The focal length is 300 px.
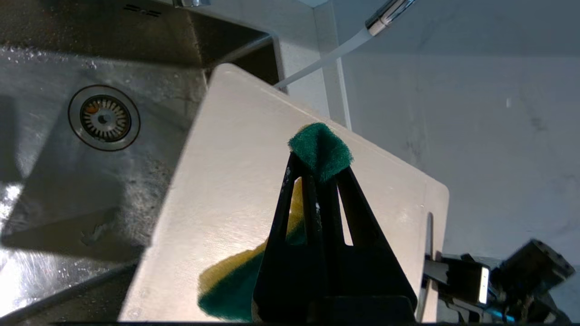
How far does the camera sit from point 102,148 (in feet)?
1.684

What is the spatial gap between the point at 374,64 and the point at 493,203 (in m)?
0.378

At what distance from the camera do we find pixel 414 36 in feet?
1.966

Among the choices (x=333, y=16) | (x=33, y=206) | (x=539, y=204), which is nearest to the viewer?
(x=33, y=206)

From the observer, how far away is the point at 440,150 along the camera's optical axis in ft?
2.032

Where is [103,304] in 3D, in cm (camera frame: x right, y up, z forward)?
(-25.8, -19.3, 41.2)

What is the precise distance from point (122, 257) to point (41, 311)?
12.3 cm

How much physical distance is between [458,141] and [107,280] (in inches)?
27.23

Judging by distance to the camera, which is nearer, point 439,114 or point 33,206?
point 33,206

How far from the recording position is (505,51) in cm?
52.7

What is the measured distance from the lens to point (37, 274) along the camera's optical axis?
1.395ft

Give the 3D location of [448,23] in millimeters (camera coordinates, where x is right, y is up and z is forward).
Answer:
(307, 275, 564)

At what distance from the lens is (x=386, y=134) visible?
0.672 m

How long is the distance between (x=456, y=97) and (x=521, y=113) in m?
0.111

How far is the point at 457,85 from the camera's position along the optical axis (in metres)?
0.578

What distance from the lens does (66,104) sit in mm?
476

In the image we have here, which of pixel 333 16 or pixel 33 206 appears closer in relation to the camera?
pixel 33 206

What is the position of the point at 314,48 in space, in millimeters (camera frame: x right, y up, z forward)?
(61, 284, 710)

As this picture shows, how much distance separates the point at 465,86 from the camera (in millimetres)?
572

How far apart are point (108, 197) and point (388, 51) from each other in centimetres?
61.6

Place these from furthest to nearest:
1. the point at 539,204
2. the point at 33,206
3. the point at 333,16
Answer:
the point at 333,16
the point at 539,204
the point at 33,206

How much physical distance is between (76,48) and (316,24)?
48.8 cm

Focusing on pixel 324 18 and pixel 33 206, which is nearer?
pixel 33 206
